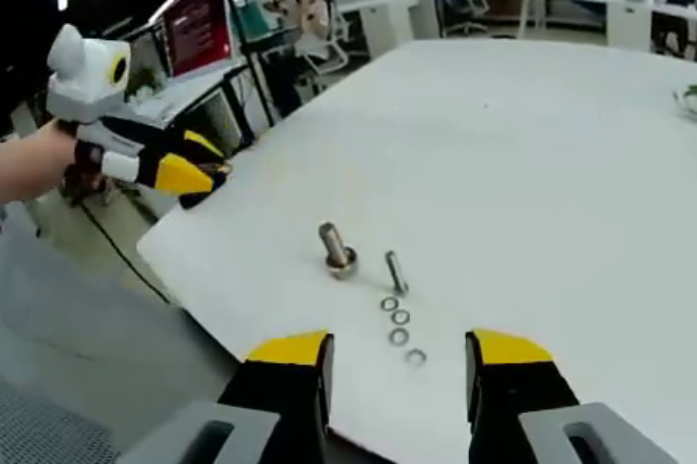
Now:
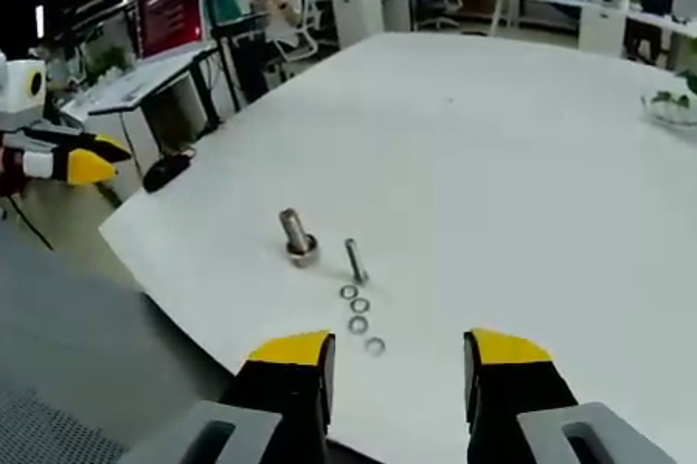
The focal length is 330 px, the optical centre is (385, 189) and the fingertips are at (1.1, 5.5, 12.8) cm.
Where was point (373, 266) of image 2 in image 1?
[412, 278]
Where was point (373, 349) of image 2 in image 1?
[414, 361]
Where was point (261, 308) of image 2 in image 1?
[301, 321]
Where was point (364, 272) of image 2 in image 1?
[404, 284]
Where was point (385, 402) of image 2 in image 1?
[423, 413]
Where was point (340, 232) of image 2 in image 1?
[380, 244]
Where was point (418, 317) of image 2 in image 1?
[458, 327]
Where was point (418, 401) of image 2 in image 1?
[456, 411]
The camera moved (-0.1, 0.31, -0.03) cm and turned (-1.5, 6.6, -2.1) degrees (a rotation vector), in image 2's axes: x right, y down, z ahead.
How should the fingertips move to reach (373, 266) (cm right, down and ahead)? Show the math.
Same point in image 1: (412, 278)
Lens distortion: small
With the camera's turn undone = (412, 278) rotated by (1.5, -6.6, 2.1) degrees = (371, 269)
Shift in y = 269 - 266 = 3 px, too small to triangulate
Estimated depth ~ 34.3 cm
Right of the camera = (x - centre x) * depth / focal length = (373 - 385) * 34.3 / 330 = -1.2 cm
Down from the camera = (y - centre y) * depth / focal length = (266 - 189) * 34.3 / 330 = 8.0 cm
From the fingertips = (right, down, depth) - fingertips = (-1.2, 8.0, 34.3) - (1.1, 5.5, 12.8) = (-2.3, 2.5, 21.5) cm
Between the fingers? no
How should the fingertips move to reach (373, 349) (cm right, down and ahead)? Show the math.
Same point in image 1: (414, 361)
Lens distortion: too large to triangulate
Estimated depth ~ 26.7 cm
Right of the camera ~ -1.1 cm
Down from the camera ~ 14.2 cm
From the fingertips = (right, down, depth) - fingertips = (-1.1, 14.2, 26.7) - (1.1, 5.5, 12.8) = (-2.2, 8.7, 13.9) cm
Between the fingers? no
